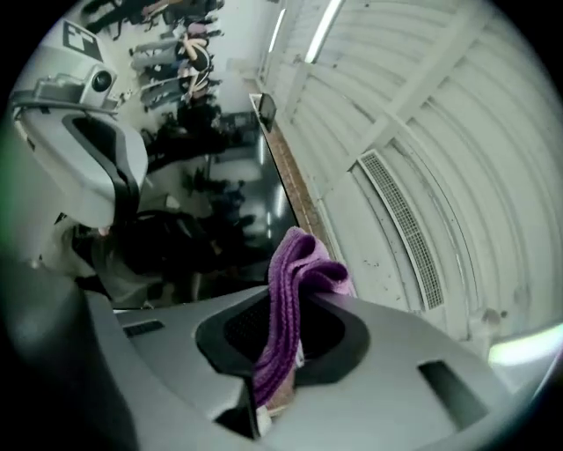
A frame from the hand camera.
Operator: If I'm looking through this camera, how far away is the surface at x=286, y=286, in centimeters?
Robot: 9.1
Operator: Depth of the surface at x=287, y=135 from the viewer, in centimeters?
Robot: 197.0
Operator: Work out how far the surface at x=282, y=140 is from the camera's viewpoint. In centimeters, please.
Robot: 195.3
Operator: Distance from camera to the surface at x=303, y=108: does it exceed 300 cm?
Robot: Nope.
